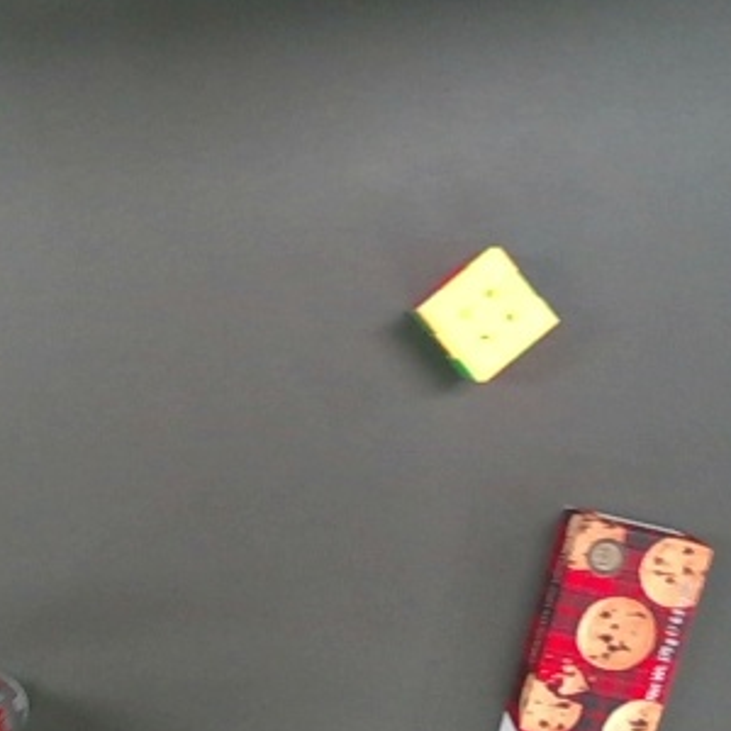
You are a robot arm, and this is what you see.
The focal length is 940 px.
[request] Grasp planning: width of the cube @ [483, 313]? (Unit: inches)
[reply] Somewhere near 2.4 inches.
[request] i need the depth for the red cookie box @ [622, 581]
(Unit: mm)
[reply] 573 millimetres.
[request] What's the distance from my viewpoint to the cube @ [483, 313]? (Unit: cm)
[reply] Around 53.2 centimetres.
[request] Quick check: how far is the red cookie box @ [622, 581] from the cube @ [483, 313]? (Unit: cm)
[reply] 18.8 centimetres or so.
